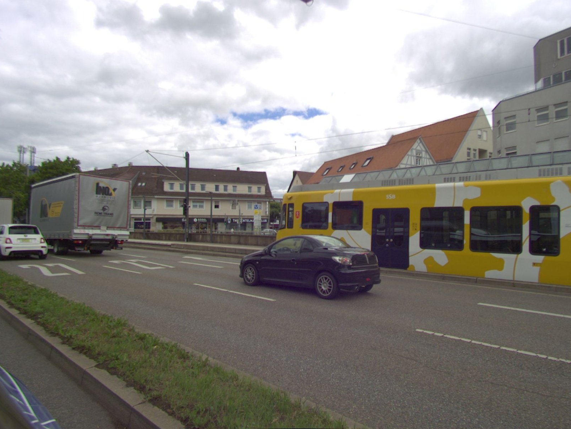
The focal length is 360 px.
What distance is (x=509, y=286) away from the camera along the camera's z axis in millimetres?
9986

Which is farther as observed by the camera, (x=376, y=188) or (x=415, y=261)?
(x=376, y=188)

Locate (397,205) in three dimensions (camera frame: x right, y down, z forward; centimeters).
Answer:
(425, -33, 1328)

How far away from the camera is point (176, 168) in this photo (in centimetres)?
6723

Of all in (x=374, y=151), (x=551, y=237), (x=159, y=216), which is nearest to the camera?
(x=551, y=237)

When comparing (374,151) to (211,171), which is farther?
(211,171)

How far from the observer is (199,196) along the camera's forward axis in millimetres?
62651

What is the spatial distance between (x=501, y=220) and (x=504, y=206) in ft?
1.46

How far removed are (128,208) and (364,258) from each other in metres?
14.0

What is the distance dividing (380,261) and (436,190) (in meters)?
6.73

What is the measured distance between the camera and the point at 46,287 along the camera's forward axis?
8.34 metres

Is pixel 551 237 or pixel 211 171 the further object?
pixel 211 171

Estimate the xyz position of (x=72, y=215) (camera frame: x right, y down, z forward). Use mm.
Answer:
(-9578, 56, 16533)

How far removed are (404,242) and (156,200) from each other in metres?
54.9

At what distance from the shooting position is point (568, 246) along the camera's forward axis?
9800 millimetres

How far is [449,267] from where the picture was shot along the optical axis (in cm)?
1195

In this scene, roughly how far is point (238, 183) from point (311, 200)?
5072 cm

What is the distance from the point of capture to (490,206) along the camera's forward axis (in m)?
11.2

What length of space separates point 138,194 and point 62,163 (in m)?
44.8

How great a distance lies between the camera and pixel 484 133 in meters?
47.7

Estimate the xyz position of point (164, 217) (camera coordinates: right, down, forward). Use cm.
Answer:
(-2043, 46, 6134)

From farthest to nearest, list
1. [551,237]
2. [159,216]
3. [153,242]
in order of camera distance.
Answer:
[159,216], [153,242], [551,237]

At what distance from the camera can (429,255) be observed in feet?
40.6
